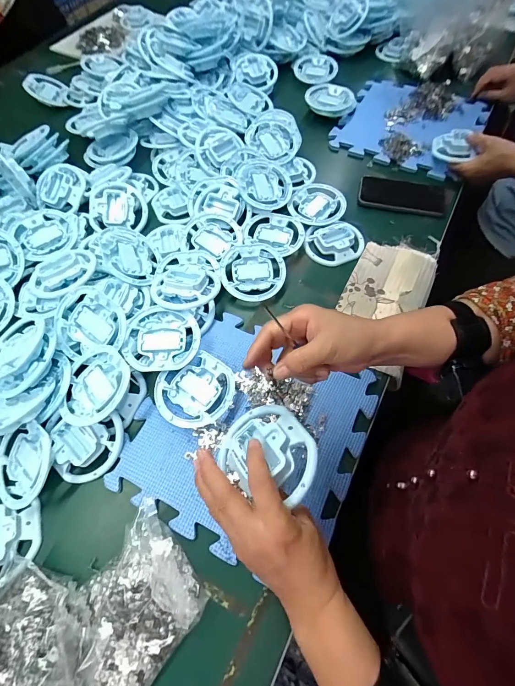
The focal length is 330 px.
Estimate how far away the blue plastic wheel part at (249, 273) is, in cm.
53.5
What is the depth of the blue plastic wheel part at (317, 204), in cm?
60.7
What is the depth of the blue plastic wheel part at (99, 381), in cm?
42.2
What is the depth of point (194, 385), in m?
0.430
